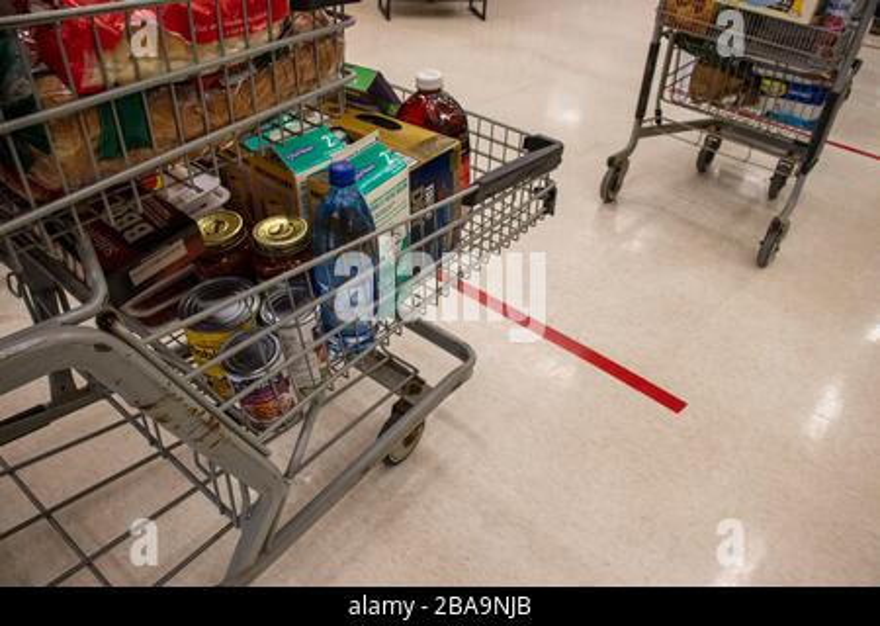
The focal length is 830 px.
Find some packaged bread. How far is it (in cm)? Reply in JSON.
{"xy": [165, 112], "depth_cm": 83.7}
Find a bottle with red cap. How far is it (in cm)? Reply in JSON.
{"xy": [439, 116], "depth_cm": 117.8}
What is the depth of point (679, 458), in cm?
146.9
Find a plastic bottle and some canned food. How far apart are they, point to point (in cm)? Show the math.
Plastic bottle: at (345, 267), depth ≈ 99.2 cm
Canned food: at (218, 323), depth ≈ 98.7 cm
Difference in the image plane ≈ 16.6 cm
Depth difference = 99.2 - 98.7 = 0.5 cm
Total distance = √(difference in the image plane² + depth difference²) = √(16.6² + 0.5²) = 16.6 cm
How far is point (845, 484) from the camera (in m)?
1.439
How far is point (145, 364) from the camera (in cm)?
81.9
